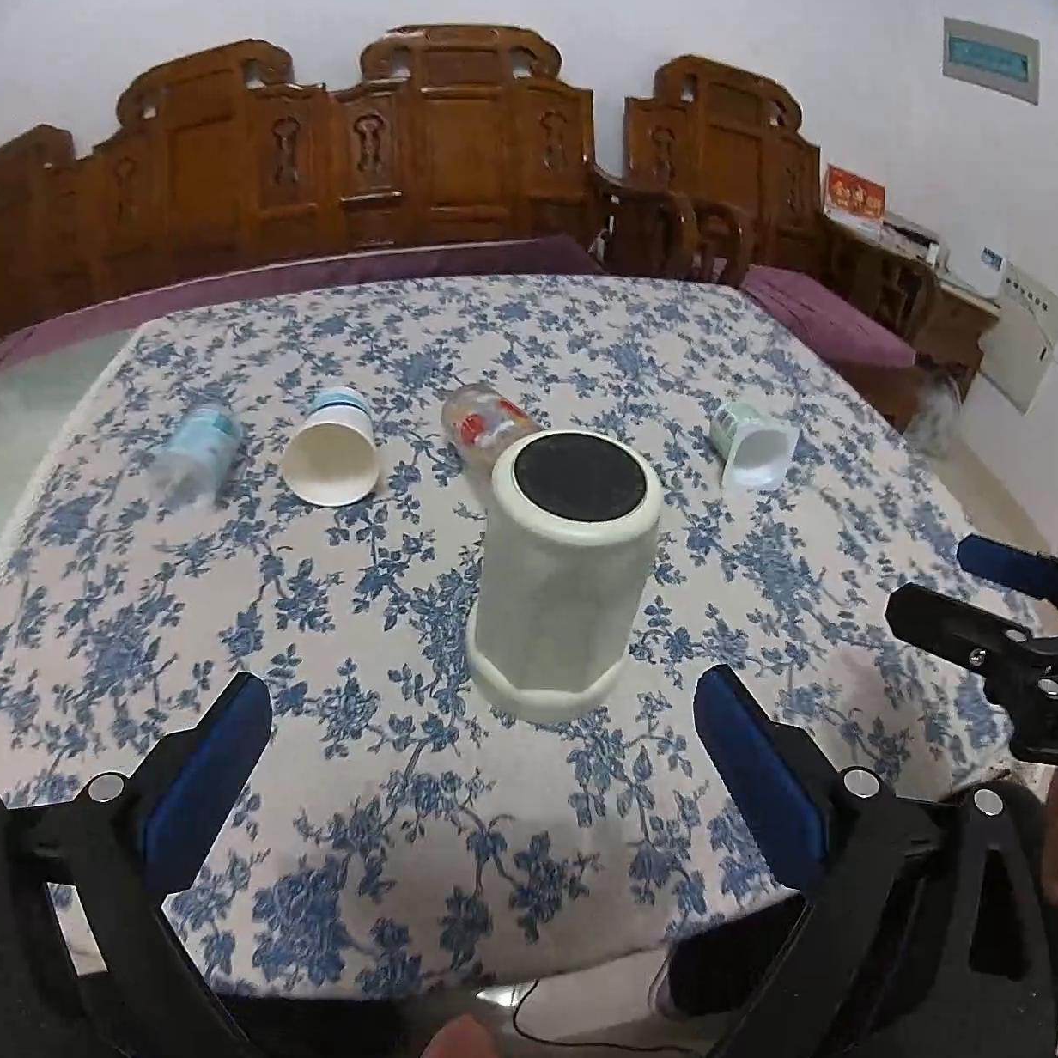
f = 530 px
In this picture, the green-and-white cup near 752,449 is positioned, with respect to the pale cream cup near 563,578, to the right.
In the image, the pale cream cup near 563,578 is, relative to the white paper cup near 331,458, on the right.
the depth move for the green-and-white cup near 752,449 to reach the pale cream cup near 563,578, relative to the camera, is closer
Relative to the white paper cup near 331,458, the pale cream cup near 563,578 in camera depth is closer.
